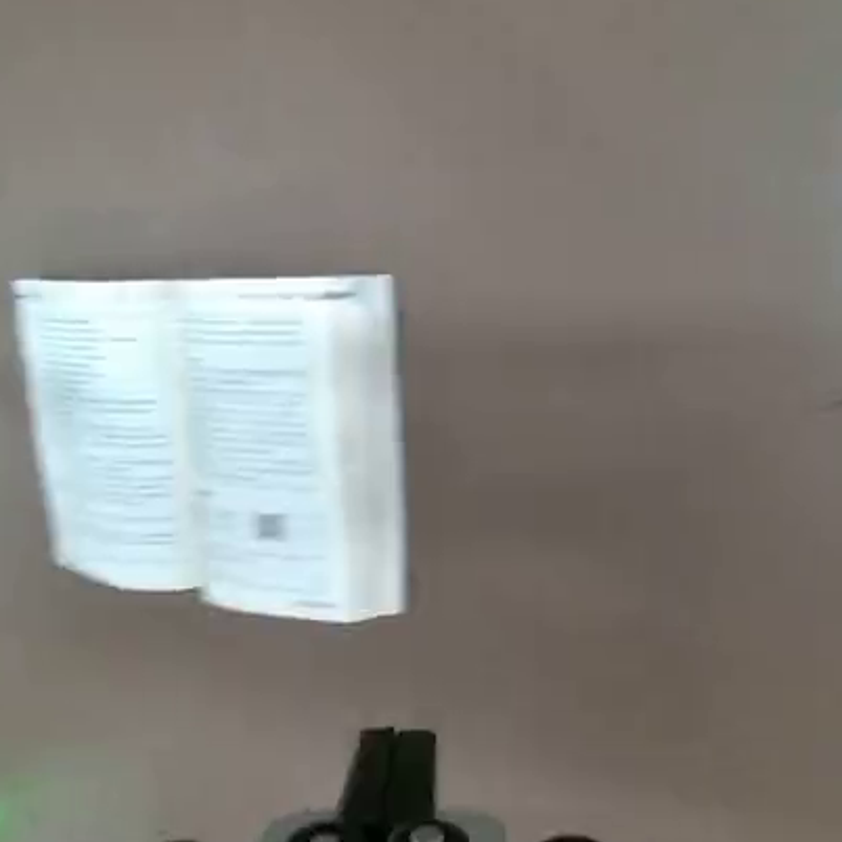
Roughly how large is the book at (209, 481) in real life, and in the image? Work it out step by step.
True span: about 23.8 cm
Endpoints: (208, 280), (210, 602)
Span in the image = sqrt((210 - 208)^2 + (602 - 280)^2) = 322 px
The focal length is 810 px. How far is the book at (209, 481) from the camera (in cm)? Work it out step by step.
Distance = focal length * true span / span in the image = 810 * 23.8 / 322 = 59.9 cm
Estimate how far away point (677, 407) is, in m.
0.477
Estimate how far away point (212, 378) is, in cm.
56.6
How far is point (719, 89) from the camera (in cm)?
42.6
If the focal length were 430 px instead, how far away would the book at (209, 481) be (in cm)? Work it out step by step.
Distance = focal length * true span / span in the image = 430 * 23.8 / 322 = 31.8 cm
